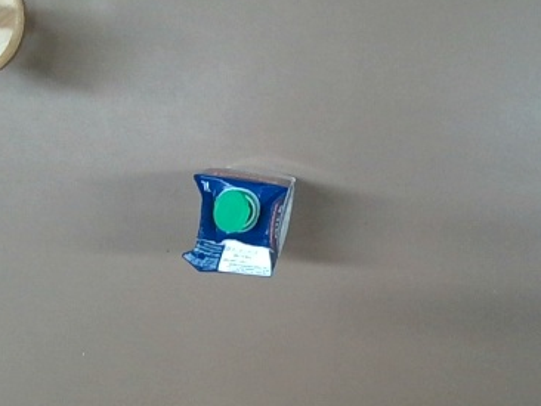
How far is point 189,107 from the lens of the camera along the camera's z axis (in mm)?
611

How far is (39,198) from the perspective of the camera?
62.8 centimetres

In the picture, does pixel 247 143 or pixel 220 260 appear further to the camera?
pixel 247 143

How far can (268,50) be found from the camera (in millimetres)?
602

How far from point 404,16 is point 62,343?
0.512 meters

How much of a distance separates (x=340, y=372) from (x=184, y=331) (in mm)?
181

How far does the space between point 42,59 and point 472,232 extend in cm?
49.2

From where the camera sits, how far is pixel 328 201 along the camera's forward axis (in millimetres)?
612

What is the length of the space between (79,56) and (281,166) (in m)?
0.243

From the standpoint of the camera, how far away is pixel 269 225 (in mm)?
422

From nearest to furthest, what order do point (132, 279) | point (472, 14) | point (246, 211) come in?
point (246, 211)
point (472, 14)
point (132, 279)

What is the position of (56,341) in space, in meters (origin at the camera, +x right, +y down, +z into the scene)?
(-0.243, 0.158, 0.642)

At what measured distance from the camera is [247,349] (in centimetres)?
63.1

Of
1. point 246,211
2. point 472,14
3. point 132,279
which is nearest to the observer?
point 246,211

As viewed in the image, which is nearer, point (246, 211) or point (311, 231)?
point (246, 211)

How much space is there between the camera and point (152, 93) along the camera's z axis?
0.612m

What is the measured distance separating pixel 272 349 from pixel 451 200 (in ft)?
0.828

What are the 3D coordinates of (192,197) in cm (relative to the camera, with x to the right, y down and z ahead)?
(-8.3, -0.6, 61.9)

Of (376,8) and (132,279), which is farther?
(132,279)

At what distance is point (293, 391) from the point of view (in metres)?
0.633

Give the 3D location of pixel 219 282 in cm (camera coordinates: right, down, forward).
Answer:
(-5.6, 8.8, 62.6)

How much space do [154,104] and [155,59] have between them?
1.80 inches

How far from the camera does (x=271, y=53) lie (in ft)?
1.974
